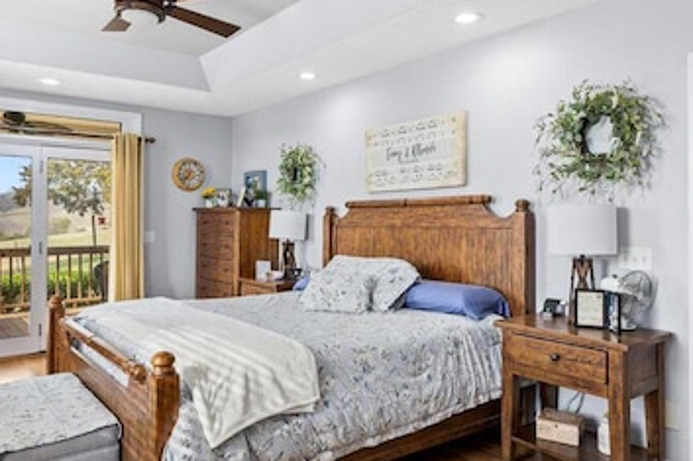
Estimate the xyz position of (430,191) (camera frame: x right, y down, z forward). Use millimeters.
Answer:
(618, -287, 4176)

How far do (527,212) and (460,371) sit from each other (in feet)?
3.52

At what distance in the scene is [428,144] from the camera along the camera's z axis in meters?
4.13

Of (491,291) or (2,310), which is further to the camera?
(2,310)

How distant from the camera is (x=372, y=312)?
364 cm

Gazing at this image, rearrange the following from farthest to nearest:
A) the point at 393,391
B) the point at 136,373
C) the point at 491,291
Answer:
1. the point at 491,291
2. the point at 393,391
3. the point at 136,373

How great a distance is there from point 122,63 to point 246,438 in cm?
370

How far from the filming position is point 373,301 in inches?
148

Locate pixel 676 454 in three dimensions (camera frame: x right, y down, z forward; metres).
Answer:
(1.66, 1.12, 2.88)

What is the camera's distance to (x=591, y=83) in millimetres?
3177

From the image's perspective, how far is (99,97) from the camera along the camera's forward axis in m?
5.40

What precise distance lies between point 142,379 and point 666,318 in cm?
253

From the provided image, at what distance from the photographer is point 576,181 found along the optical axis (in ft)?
10.7

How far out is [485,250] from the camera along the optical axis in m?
3.70

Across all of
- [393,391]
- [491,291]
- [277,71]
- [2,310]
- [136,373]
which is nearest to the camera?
[136,373]

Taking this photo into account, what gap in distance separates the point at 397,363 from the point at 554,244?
3.41 ft

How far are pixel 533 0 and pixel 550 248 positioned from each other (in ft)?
4.43

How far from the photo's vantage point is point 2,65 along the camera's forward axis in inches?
172

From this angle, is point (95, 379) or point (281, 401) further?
point (95, 379)

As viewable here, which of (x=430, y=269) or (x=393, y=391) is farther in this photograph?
(x=430, y=269)

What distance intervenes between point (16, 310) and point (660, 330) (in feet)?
17.8

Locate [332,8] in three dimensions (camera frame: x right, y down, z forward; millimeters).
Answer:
(-91, -1470, 3779)

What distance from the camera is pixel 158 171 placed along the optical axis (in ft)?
19.6
